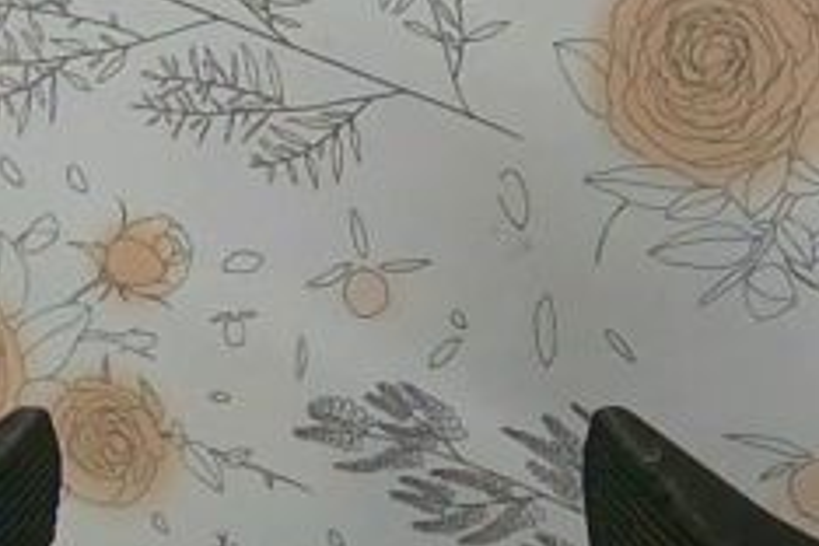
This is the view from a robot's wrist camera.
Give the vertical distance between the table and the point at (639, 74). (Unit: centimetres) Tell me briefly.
It's 0.0 cm up.
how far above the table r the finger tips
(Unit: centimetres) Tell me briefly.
I'd estimate 11.1 cm.
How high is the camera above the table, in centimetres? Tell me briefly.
The camera is at 25.0 cm.
